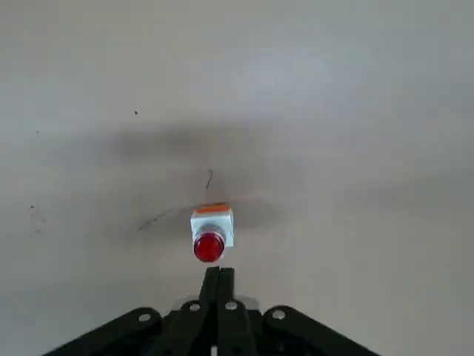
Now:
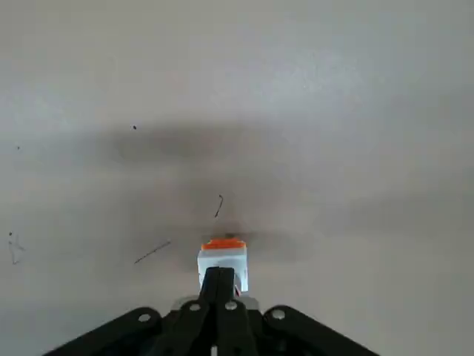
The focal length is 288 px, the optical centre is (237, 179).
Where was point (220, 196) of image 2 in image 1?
[210, 170]
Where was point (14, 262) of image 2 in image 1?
[35, 231]
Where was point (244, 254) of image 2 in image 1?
[230, 216]
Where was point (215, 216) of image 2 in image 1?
[206, 187]
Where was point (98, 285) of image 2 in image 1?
[107, 250]
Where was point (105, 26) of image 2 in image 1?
[108, 26]
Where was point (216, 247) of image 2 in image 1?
[206, 211]
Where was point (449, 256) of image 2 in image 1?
[406, 218]
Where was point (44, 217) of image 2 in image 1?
[60, 192]
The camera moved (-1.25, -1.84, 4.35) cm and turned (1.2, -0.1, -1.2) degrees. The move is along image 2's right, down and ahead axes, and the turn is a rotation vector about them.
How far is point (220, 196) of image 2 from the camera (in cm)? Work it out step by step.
Same point in image 1: (210, 170)
Lens distortion: small
Corrected for the turn = (210, 170) rotated by (-1.2, 0.1, 1.2) degrees = (211, 175)
Disparity in y = 175 - 196 = -21 px
Pixels from centre = 175 - 179 = -4 px
Depth = (focal length * move down - pixels from centre * move ahead) / disparity = (288 * (-1.84) - (-4) * 4.35) / (-21) = (-529.92 - (-17.4)) / (-21) = -512.52 / (-21) = 24.4 cm
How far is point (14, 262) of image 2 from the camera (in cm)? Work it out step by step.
Same point in image 1: (35, 231)
Lens distortion: small
Corrected for the turn = (35, 231) rotated by (-1.2, 0.1, 1.2) degrees = (34, 233)
Disparity in y = 233 - 262 = -29 px
Pixels from centre = 233 - 179 = 54 px
Depth = (focal length * move down - pixels from centre * move ahead) / disparity = (288 * (-1.84) - 54 * 4.35) / (-29) = (-529.92 - 234.9) / (-29) = -764.82 / (-29) = 26.4 cm
